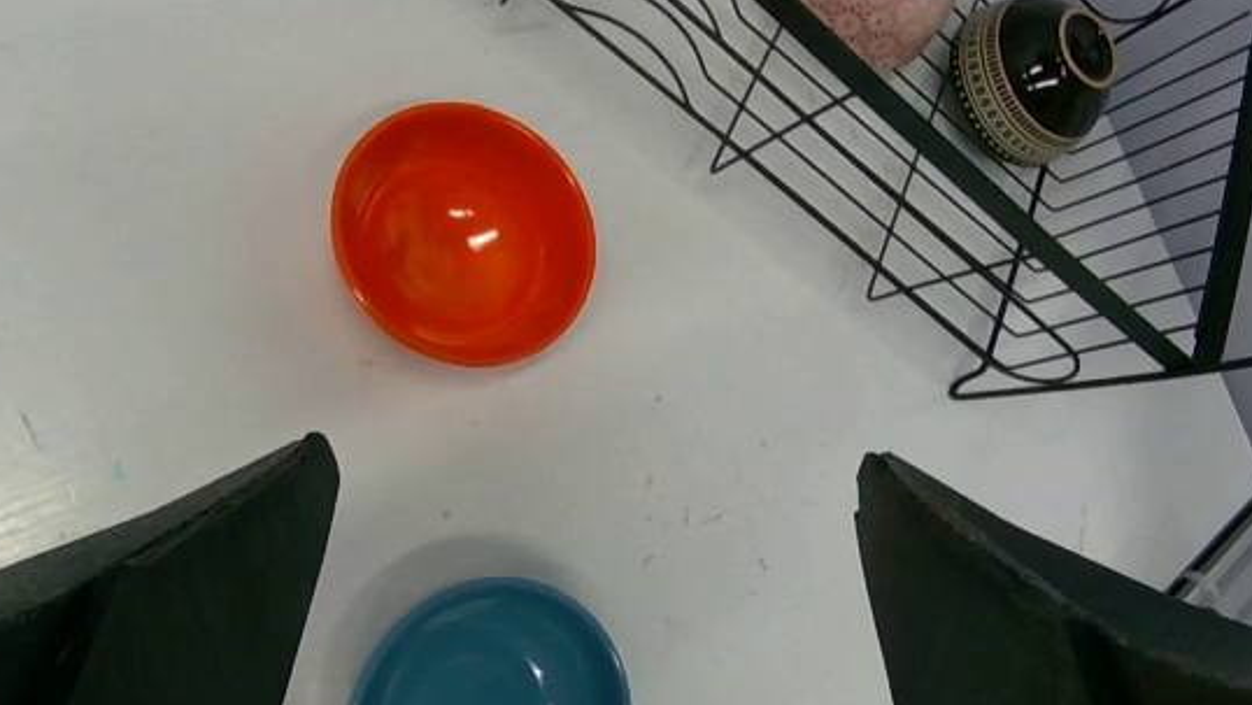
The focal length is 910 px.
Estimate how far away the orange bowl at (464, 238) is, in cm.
38.0
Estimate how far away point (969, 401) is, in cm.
56.5
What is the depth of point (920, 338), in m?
0.553
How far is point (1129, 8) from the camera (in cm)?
66.1
